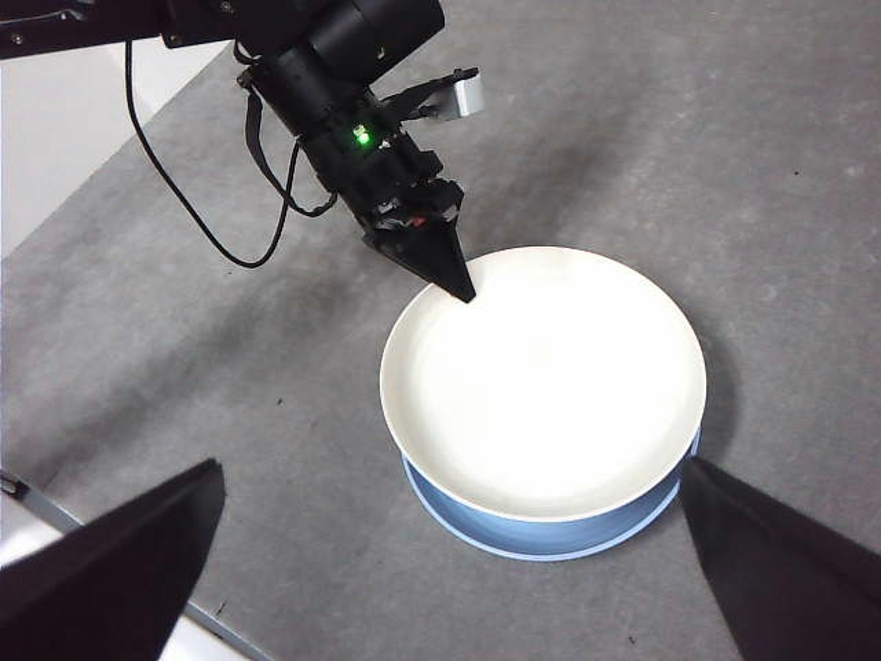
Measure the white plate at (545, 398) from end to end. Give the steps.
Physical size ≈ 20.1 cm
Opposite edges: (380, 383), (705, 383)
Size in pixels = 705 - 380 = 325 px
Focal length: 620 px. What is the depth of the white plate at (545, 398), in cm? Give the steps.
Distance = focal length × physical size / size in pixels = 620 × 20.1 / 325 = 38.3 cm
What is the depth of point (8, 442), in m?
0.564
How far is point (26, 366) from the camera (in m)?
0.619
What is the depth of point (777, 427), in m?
0.392
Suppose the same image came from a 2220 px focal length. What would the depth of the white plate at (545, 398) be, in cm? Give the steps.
Distance = focal length × physical size / size in pixels = 2220 × 20.1 / 325 = 137.3 cm
